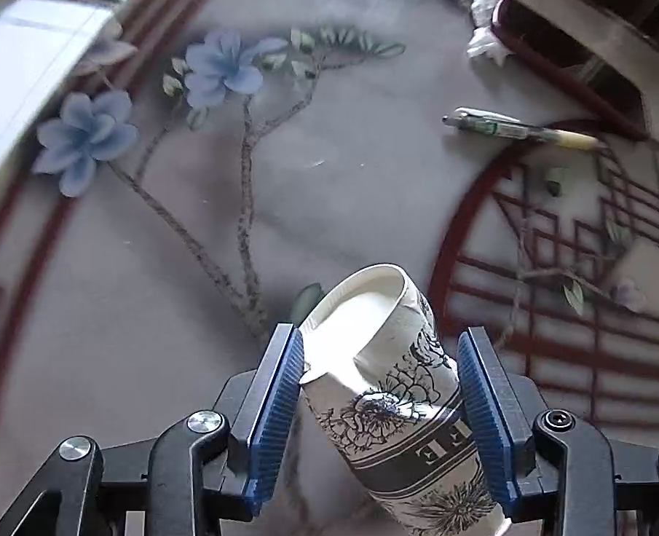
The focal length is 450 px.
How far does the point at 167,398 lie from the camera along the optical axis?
17.5 cm

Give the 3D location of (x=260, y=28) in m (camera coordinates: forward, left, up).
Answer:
(0.253, 0.047, 0.150)

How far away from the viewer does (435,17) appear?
0.295m

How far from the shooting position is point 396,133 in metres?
0.246

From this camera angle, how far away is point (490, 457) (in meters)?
0.083

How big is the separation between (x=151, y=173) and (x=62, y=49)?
1.259 metres

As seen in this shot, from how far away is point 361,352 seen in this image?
11.4 cm

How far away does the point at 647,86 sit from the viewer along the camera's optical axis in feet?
1.137

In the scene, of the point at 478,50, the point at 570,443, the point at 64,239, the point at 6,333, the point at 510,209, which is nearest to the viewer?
the point at 570,443

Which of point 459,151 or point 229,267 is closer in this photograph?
point 229,267

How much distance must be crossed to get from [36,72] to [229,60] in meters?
1.196

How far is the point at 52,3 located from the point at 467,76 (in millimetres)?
1520

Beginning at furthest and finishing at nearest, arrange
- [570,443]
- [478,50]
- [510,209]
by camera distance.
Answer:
[478,50], [510,209], [570,443]

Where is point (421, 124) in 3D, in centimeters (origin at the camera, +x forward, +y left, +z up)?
(25.2, -5.4, 8.5)

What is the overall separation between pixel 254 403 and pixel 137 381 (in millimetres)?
109

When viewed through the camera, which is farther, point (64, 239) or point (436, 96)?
point (436, 96)

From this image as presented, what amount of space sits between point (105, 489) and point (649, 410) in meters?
0.286

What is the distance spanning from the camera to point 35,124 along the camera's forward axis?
0.655 feet

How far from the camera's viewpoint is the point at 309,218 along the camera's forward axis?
0.711 ft

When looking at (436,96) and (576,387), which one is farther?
(436,96)

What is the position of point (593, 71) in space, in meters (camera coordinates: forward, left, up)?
(0.304, -0.223, 0.164)

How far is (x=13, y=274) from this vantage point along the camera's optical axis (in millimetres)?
174

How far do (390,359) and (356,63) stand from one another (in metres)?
0.209
